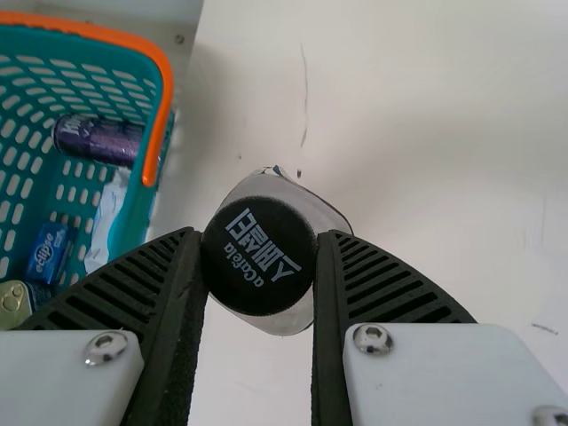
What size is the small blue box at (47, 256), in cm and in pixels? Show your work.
Actual size ≈ 7.5 cm
Endpoints: (40, 281), (58, 224)
Size in the image = √((58 - 40)² + (281 - 224)²) = 60 px
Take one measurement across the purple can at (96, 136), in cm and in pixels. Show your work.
Actual size ≈ 5.3 cm
Endpoints: (92, 159), (100, 118)
Size in the image = √((100 - 92)² + (159 - 118)²) = 42 px
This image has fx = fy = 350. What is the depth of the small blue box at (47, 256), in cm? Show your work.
Distance from the camera = focal length × actual size / size in the image = 350 × 7.5 / 60 = 43.8 cm
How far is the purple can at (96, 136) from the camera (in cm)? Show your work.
Distance from the camera = focal length × actual size / size in the image = 350 × 5.3 / 42 = 44.2 cm
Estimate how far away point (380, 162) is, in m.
0.325
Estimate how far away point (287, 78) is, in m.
0.339
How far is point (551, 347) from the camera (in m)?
0.299
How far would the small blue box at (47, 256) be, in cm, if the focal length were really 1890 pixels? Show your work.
Distance from the camera = focal length × actual size / size in the image = 1890 × 7.5 / 60 = 236.2 cm
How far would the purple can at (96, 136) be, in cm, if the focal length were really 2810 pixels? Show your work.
Distance from the camera = focal length × actual size / size in the image = 2810 × 5.3 / 42 = 354.6 cm
